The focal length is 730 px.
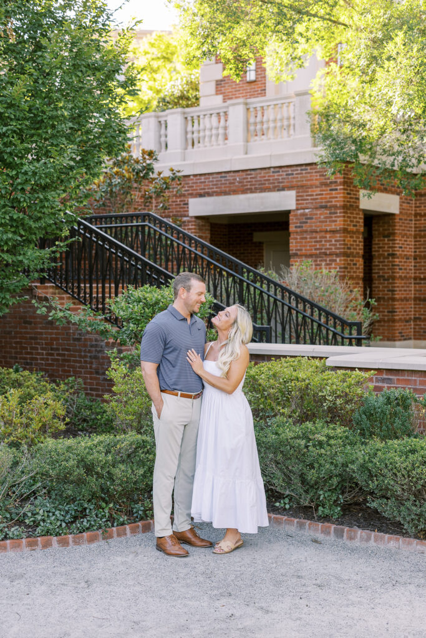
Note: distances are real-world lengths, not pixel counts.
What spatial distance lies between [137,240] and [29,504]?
22.5ft

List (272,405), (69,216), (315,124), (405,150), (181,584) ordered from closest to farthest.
(181,584)
(272,405)
(69,216)
(405,150)
(315,124)

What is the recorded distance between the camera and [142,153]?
602 inches

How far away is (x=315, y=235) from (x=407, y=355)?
6762 mm

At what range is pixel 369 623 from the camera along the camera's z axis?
396 cm

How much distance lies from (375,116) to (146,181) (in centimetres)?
661

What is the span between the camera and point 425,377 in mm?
6945

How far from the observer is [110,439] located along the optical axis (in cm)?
602

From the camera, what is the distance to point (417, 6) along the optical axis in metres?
9.88

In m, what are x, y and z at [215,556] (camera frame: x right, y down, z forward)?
(0.02, 1.66, 5.08)

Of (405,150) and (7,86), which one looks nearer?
(7,86)

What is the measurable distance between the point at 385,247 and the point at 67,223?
9.30 m

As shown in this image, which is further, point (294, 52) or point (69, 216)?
point (294, 52)

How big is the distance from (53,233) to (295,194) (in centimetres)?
700

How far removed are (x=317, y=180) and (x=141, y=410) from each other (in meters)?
8.52

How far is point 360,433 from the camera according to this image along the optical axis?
6445mm

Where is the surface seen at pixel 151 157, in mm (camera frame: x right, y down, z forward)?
(-1289, -3412, 15344)

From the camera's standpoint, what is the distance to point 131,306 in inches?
323

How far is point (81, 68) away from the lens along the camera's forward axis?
771 centimetres

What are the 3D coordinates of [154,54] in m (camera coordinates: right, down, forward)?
(-2.30, -10.39, 28.55)

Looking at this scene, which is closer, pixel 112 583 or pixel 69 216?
pixel 112 583

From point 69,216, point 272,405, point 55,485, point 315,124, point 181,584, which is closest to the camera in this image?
point 181,584

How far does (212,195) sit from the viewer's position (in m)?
15.5
